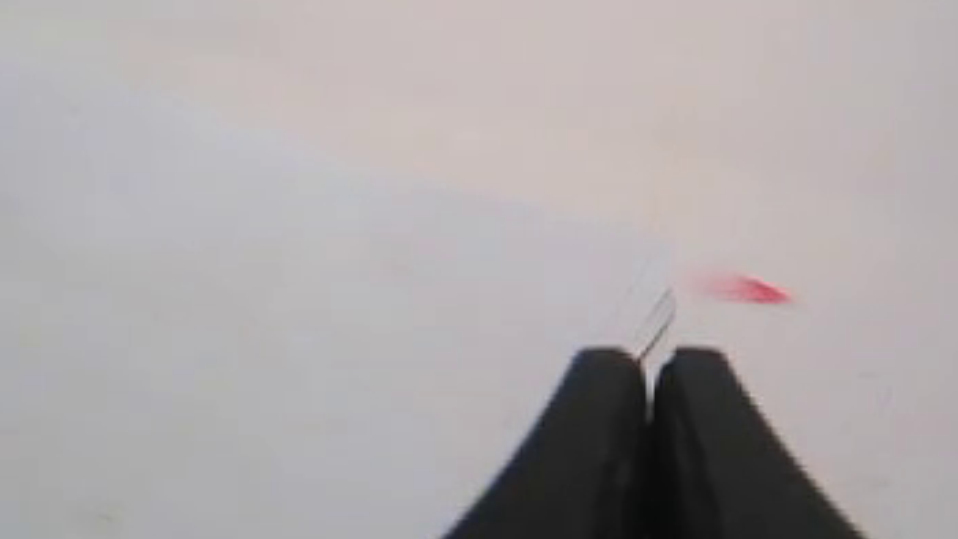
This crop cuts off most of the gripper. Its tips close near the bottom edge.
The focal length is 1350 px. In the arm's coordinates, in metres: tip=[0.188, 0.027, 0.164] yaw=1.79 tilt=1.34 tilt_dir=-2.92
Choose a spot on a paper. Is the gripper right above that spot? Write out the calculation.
Paper: at (168, 359)
Going straight down, the gripper lands: below the image
Offset right in the image: about -0.142 m
Offset up in the image: about 0.241 m
Image right, in the arm's axes = (cos(yaw), sin(yaw)) = (cos(1.79), sin(1.79)) = (-0.217, 0.976)
Image up, in the arm's axes = (-sin(yaw), cos(yaw)) = (-0.976, -0.217)
Move = offset right * image right + offset up * image up = -0.142 * (-0.217, 0.976) + 0.241 * (-0.976, -0.217) = (-0.204, -0.191) m
New position = tip + move = (0.188, 0.027) + (-0.204, -0.191) = (-0.016, -0.164) m
Distance to move = sqrt((-0.204)^2 + (-0.191)^2) = 0.279 m
Lined up (within 0.02 m)? 0.279 >= 0.02, so no
